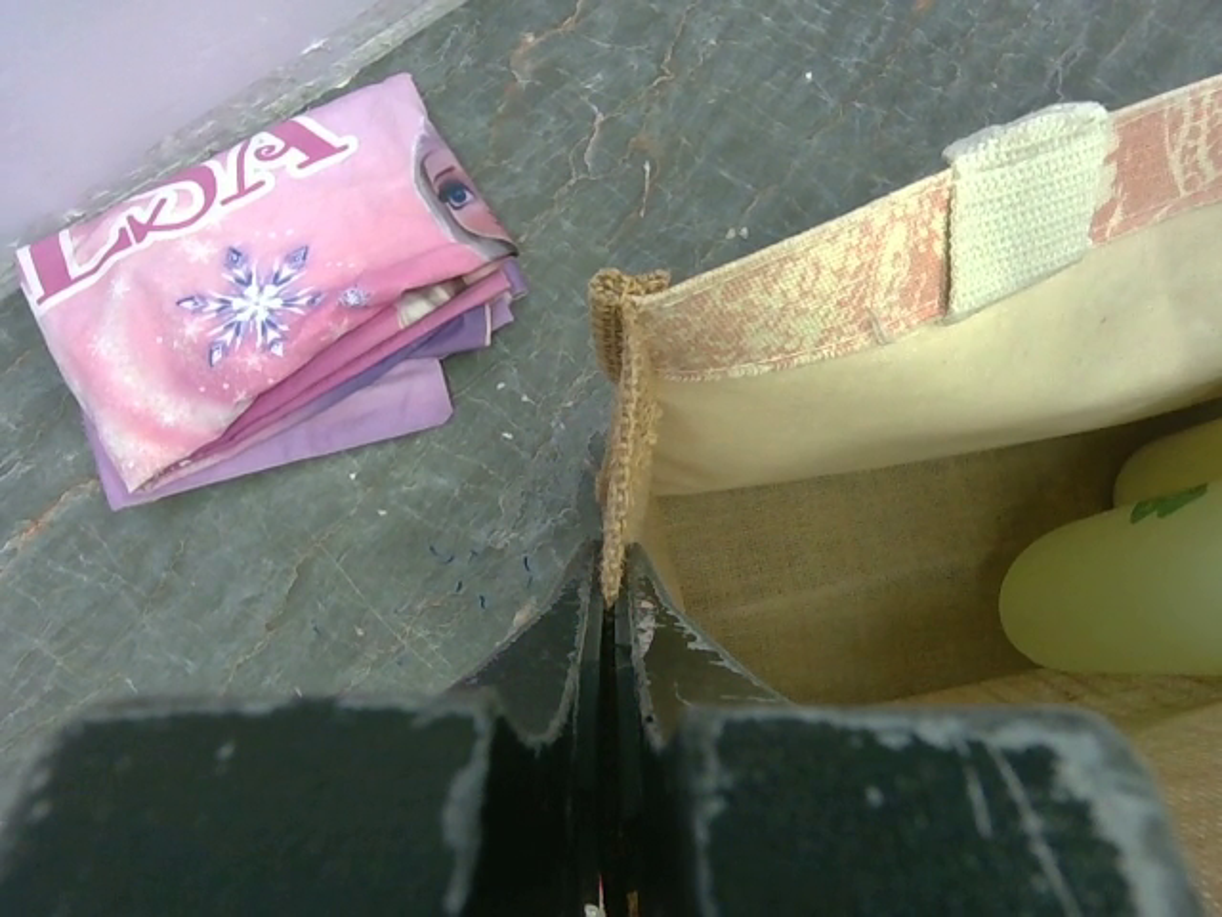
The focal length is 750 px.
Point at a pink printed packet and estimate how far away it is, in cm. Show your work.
Location: (235, 291)
Opposite edges: (64, 381), (469, 184)
Span in the image = sqrt((469 - 64)^2 + (381 - 184)^2) = 450 px
Actual span: about 21.2 cm
Distance = focal length * actual span / span in the image = 750 * 21.2 / 450 = 35.3 cm
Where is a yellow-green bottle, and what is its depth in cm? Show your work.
Location: (1114, 593)
Opposite edges: (1111, 511), (1111, 671)
Span in the image = 671 - 511 = 160 px
Actual span: about 5.9 cm
Distance = focal length * actual span / span in the image = 750 * 5.9 / 160 = 27.7 cm
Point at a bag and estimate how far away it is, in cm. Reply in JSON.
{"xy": [884, 400], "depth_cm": 18.3}
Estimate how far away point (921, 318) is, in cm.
14.8
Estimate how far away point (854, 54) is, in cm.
42.9
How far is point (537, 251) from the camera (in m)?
0.40
